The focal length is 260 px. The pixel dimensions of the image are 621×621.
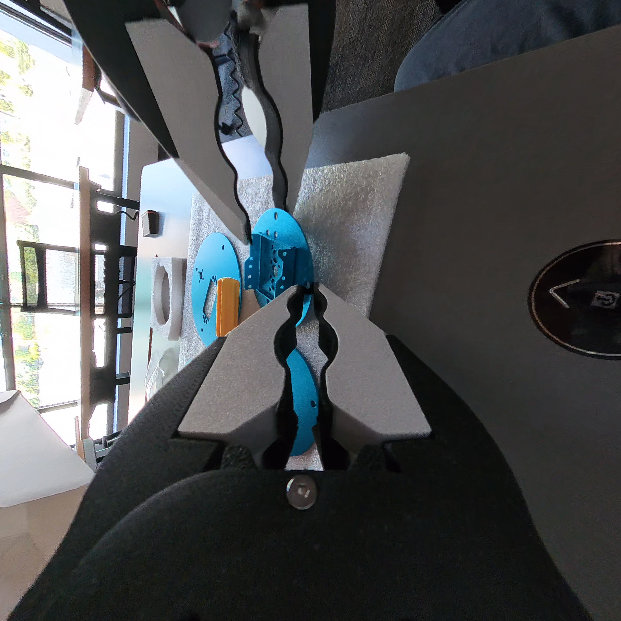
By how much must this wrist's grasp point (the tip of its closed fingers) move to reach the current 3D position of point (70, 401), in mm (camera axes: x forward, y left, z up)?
(2911, 2823, -1089)

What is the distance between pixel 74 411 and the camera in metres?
3.144

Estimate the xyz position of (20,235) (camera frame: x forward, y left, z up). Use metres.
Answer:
(2.429, 2.700, 0.698)

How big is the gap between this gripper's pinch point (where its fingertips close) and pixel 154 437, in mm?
107

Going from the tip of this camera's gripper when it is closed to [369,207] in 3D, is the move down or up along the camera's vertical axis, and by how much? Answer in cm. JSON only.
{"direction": "up", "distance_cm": 3.9}

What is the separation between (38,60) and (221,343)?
376.5 cm

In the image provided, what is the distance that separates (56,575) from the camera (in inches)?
1.72

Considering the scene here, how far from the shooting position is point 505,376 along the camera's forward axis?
3.78 inches

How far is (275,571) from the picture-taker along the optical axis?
1.61 inches

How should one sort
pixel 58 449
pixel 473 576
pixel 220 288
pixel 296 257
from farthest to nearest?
pixel 58 449
pixel 220 288
pixel 296 257
pixel 473 576

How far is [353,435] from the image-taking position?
68mm

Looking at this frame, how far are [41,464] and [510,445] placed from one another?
509 mm

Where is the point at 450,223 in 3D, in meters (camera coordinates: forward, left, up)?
(0.109, -0.058, 0.036)

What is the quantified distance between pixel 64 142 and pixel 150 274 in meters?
3.166

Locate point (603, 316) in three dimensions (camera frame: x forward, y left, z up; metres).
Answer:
(0.078, -0.088, -0.002)

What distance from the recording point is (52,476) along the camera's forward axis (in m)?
0.326

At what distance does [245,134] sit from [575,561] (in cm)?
193.0

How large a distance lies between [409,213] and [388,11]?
1.258m

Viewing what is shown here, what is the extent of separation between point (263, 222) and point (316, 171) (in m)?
0.047

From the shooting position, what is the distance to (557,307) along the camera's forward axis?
0.281 ft

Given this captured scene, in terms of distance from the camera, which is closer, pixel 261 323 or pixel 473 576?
pixel 473 576

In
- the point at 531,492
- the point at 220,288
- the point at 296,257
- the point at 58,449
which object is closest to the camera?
the point at 531,492

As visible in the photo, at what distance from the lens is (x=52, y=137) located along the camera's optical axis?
7.814 feet

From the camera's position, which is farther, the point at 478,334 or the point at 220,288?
the point at 220,288

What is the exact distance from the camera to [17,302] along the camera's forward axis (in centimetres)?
253.3

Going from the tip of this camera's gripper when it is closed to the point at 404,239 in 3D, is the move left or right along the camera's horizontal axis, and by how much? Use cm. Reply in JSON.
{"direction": "right", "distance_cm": 4.5}

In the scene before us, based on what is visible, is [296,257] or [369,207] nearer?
[369,207]
